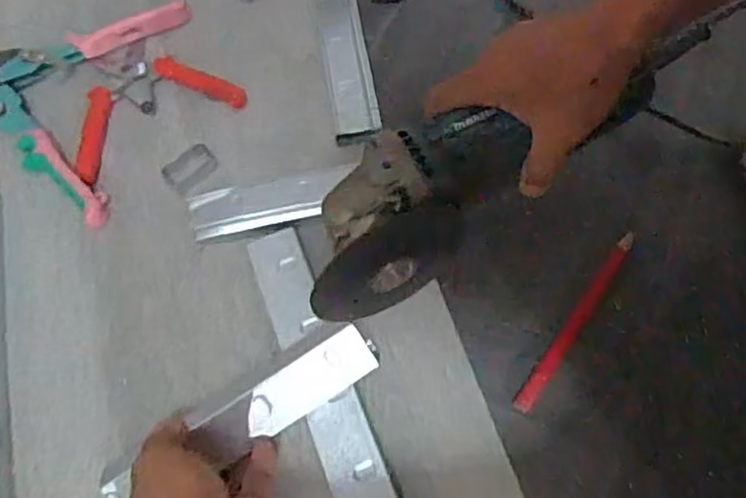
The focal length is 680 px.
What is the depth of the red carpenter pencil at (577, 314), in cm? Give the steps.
Edges: (631, 234), (518, 411)
Actual size across the view ~ 15.6 cm
Size in the image = sqrt((631 - 518)**2 + (411 - 234)**2) = 210 px
Distance from the camera = focal length * actual size / size in the image = 680 * 15.6 / 210 = 50.5 cm
